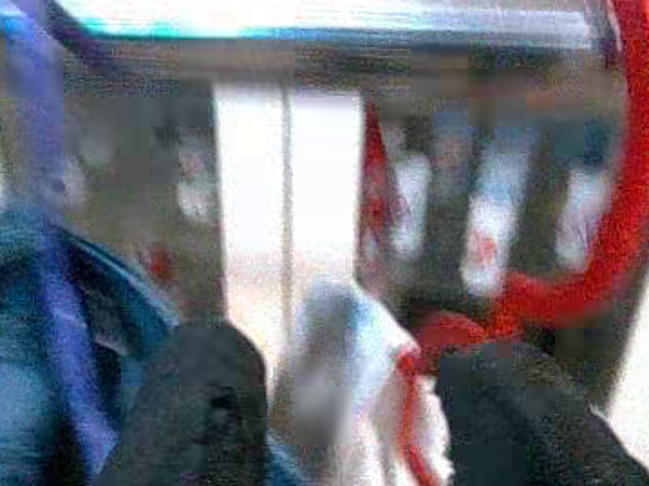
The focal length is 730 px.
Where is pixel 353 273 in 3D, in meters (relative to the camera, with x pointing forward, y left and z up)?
(0.714, -0.028, -0.030)

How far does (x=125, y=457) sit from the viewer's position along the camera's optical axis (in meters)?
0.07

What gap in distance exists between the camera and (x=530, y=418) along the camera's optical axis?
0.242 ft

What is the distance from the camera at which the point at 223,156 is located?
696 mm

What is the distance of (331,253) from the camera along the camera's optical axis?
28.11 inches

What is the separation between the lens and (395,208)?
29.08 inches

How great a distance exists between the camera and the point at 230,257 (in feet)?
2.43

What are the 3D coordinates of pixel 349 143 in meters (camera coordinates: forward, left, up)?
(0.664, -0.022, 0.088)

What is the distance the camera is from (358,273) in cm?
72.4

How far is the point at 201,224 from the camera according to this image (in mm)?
786

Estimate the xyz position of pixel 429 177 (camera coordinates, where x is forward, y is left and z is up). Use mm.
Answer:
(724, -101, 62)

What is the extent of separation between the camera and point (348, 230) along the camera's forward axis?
2.298ft
